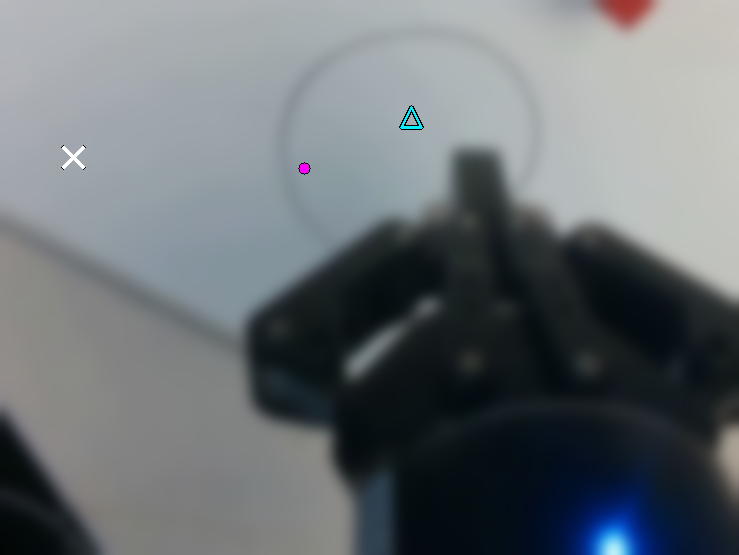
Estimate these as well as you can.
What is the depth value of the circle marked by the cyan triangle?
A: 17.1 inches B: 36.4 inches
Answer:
A
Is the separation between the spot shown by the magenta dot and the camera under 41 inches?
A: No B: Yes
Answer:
B
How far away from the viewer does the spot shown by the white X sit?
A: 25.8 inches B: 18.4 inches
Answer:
B
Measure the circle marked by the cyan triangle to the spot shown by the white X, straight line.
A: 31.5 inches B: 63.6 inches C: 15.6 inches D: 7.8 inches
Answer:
D
